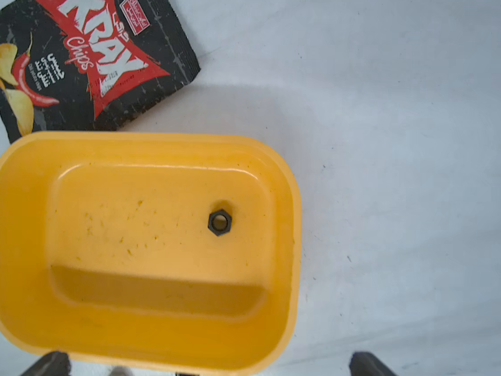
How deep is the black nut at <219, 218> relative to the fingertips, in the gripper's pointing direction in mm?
177 millimeters
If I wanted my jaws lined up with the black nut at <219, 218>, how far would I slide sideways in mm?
right: 6 millimeters
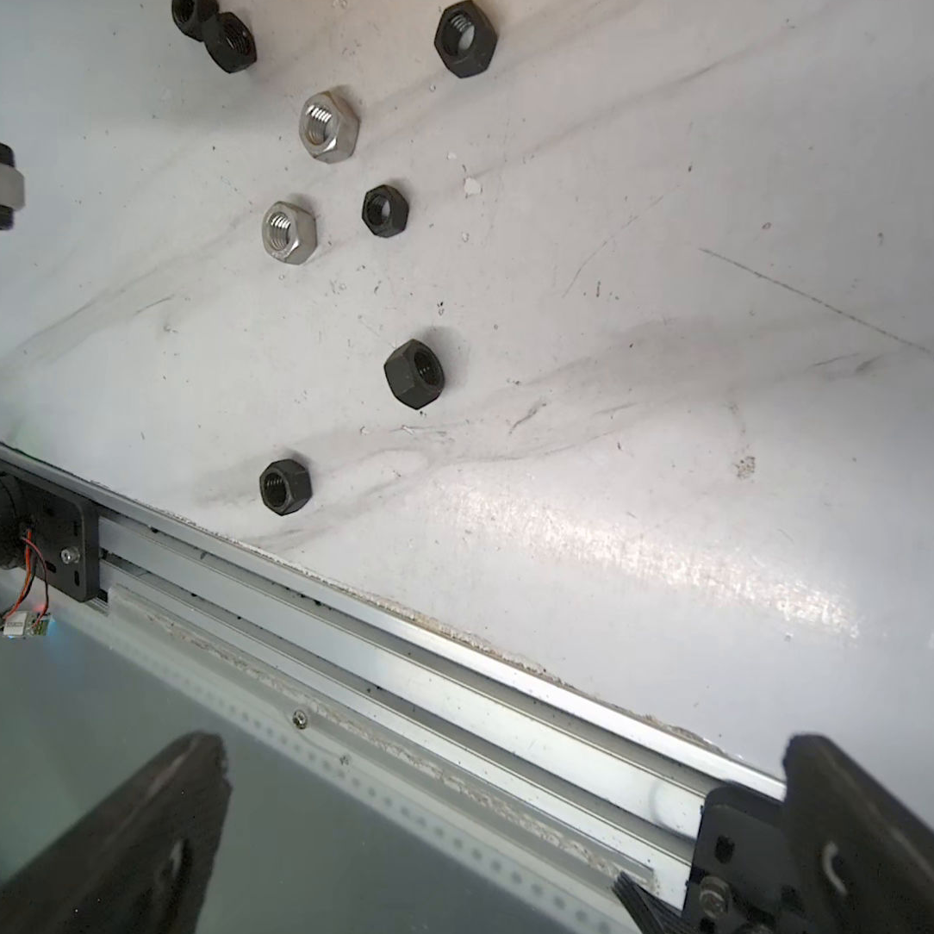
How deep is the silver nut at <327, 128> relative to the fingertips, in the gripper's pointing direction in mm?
226 millimeters
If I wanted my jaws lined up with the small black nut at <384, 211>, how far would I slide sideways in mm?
left: 55 millimeters
